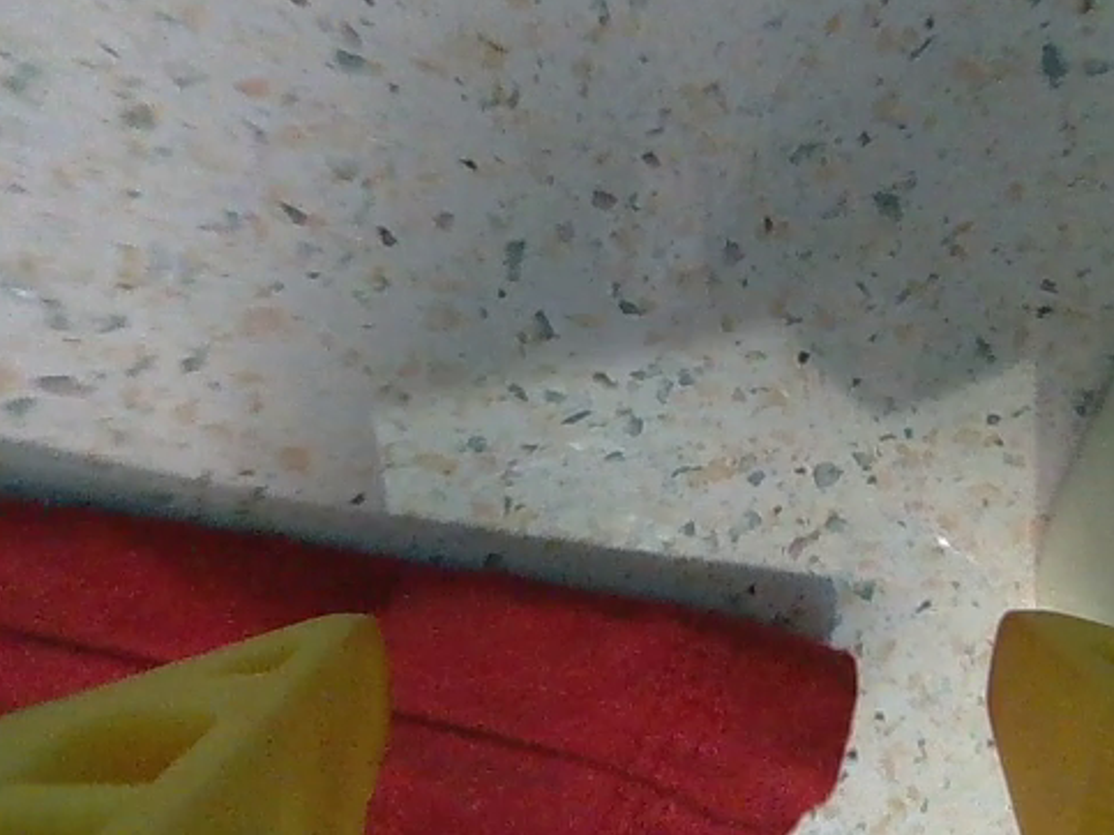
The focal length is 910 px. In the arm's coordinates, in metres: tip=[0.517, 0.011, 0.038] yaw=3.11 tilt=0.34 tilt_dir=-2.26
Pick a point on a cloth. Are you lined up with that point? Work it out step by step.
Cloth: pixel (575, 727)
Going straight down, the gripper lands at: (650, 564)
Gap right in the picture ~ -0.010 m
Gap up in the picture ~ -0.020 m
Picture right, in the arm's axes = (cos(yaw), sin(yaw)) = (cos(3.11), sin(3.11)) = (-1.000, 0.032)
Picture up, in the arm's axes = (-sin(yaw), cos(yaw)) = (-0.032, -1.000)
Move = gap right * picture right + gap up * picture up = -0.010 * (-1.000, 0.032) + (-0.020) * (-0.032, -1.000) = (0.011, 0.020) m
New position = tip + move = (0.517, 0.011) + (0.011, 0.020) = (0.528, 0.031) m
Distance to move = sqrt(0.011**2 + 0.020**2) = 0.023 m
Lined up (within 0.02 m)? 0.023 >= 0.02, so no
